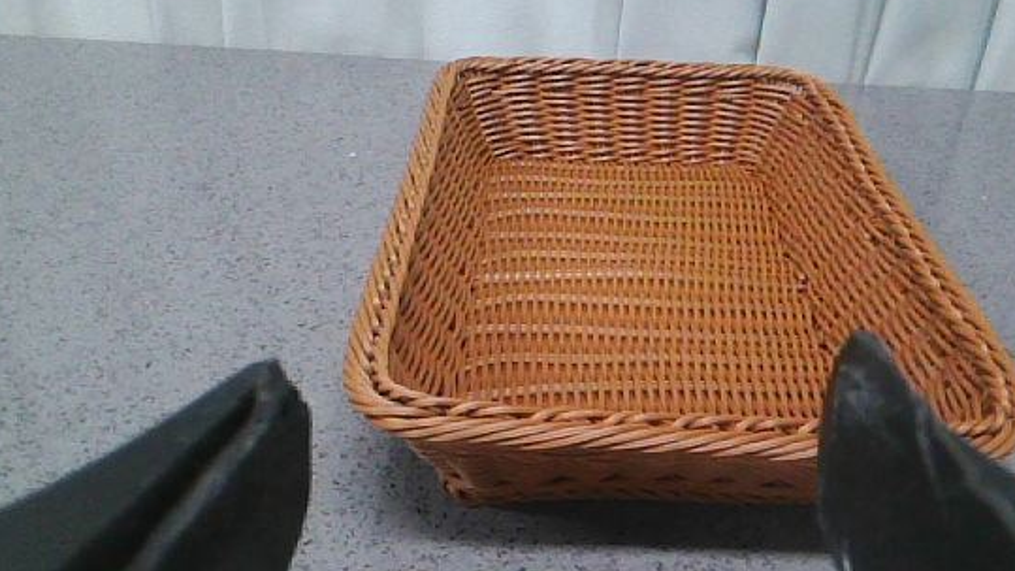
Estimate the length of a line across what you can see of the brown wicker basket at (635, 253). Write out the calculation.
Physical span ~ 24.3 cm
Edge pixels: (368, 280), (955, 280)
Span in the image = 955 - 368 = 587 px
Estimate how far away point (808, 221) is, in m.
0.50
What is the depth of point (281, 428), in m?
0.10
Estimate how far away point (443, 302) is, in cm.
41.4
